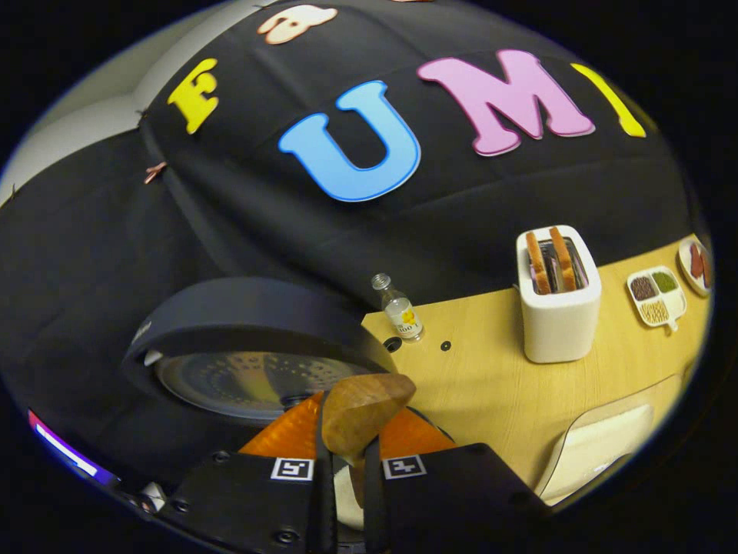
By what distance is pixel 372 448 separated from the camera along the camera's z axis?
0.251 feet

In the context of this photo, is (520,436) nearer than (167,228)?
Yes

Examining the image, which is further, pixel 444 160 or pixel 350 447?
pixel 444 160

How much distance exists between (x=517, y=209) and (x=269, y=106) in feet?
2.12

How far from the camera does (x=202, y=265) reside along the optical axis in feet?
2.34

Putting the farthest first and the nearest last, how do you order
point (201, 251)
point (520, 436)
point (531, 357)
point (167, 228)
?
point (201, 251), point (167, 228), point (531, 357), point (520, 436)

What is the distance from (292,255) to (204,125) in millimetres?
547

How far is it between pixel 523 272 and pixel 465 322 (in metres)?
0.23

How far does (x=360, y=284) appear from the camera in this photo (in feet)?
2.31

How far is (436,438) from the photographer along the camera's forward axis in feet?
0.27

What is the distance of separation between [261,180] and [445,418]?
73.5 cm

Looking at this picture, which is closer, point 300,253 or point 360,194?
point 360,194

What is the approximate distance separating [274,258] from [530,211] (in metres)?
0.71

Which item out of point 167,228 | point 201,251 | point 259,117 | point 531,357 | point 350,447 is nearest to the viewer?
point 350,447

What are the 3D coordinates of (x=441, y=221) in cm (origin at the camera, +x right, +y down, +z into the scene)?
(18.0, -15.3, 57.7)

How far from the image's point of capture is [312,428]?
9.0cm

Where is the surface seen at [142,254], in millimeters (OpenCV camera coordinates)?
(-770, -98, 577)

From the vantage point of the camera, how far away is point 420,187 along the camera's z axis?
0.56m

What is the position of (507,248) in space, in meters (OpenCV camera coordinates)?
(0.359, -0.083, 0.561)

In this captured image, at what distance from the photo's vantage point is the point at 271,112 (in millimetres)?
429

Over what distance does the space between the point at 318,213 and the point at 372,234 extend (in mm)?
151

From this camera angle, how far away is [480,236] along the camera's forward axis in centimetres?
56.3

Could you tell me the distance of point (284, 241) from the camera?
63.2 centimetres
